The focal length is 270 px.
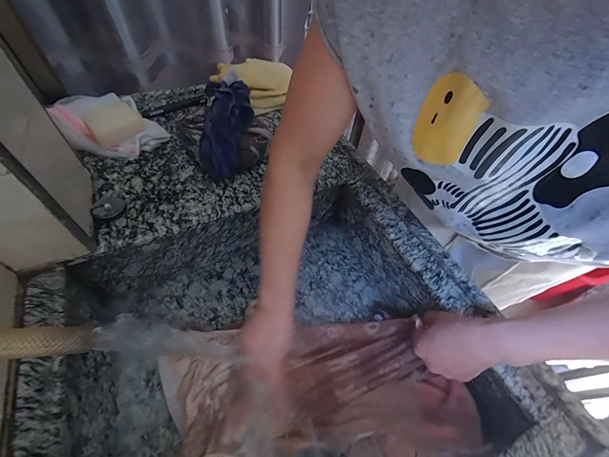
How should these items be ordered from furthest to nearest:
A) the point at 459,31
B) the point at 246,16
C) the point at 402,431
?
the point at 246,16 → the point at 402,431 → the point at 459,31

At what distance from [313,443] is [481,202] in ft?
1.281

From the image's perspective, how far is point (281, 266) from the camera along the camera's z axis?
1.296 ft

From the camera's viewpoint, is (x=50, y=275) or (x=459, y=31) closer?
(x=459, y=31)

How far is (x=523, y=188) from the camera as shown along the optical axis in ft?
0.854

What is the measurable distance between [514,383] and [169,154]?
0.651 metres

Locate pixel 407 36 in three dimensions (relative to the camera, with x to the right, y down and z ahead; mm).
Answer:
(81, -151, 214)

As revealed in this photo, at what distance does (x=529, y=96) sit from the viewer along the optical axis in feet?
0.619

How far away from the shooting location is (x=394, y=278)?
1.654ft

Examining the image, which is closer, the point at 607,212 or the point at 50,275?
the point at 607,212

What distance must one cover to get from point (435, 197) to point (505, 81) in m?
0.143

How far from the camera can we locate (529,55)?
0.610 feet

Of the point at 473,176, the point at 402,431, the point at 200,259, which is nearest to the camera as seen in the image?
the point at 473,176

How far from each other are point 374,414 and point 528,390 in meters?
0.210

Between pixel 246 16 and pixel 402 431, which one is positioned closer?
pixel 402 431

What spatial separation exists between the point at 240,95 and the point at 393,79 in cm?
33.6

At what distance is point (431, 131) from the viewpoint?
25.0 cm

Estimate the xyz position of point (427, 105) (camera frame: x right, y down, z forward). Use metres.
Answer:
(0.110, -0.110, 0.243)

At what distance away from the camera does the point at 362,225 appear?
55.3 cm

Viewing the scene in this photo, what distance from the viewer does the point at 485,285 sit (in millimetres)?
534

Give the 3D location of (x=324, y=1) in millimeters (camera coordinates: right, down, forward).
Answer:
(16, -185, 222)

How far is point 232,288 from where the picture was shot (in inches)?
21.69

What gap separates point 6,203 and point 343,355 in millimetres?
488
